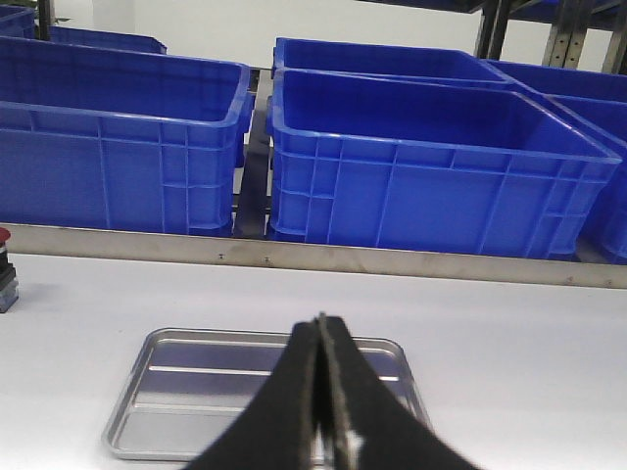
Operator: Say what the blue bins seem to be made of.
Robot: The blue bins seem to be made of plastic.
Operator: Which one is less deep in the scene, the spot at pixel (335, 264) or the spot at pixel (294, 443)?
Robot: spot at pixel (294, 443)
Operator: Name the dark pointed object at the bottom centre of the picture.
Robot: Probably part of the gripper
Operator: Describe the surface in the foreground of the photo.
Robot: It is a flat, white tabletop or work surface.
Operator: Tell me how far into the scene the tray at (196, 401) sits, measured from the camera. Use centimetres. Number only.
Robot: 36.4
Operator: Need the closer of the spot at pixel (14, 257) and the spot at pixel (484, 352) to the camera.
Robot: spot at pixel (484, 352)
